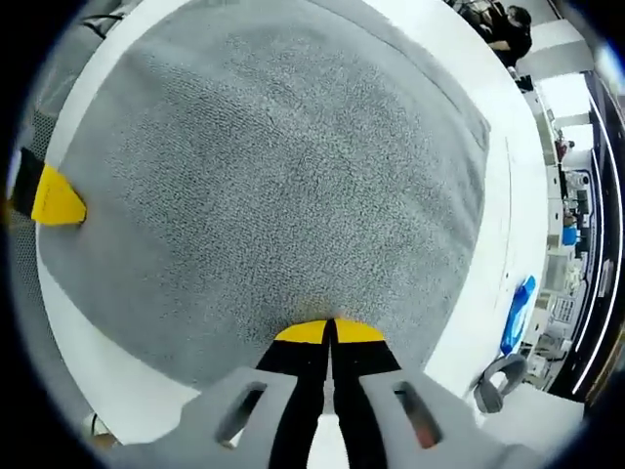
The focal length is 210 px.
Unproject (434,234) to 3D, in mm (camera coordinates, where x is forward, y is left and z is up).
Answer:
(140, -84, -6)

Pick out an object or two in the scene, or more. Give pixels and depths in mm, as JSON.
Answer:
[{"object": "towel", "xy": [273, 165], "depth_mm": 99}]

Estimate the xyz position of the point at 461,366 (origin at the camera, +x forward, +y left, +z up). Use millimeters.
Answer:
(197, -201, -204)

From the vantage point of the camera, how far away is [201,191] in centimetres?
8.7

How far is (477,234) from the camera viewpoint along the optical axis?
0.17 m

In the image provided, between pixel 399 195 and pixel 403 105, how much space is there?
7.5 cm

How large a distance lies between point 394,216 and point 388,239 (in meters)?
0.01

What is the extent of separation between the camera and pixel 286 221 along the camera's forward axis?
103 millimetres

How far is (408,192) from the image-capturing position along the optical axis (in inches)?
5.07

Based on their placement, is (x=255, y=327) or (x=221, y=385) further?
(x=255, y=327)

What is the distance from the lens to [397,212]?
0.13 metres

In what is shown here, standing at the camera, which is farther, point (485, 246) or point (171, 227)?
point (485, 246)

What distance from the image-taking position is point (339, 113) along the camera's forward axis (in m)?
0.11

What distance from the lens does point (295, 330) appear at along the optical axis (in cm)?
9.6

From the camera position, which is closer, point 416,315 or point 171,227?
point 171,227

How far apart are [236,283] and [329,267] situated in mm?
51

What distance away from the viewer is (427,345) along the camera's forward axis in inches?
6.03

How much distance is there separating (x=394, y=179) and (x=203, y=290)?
0.13 m
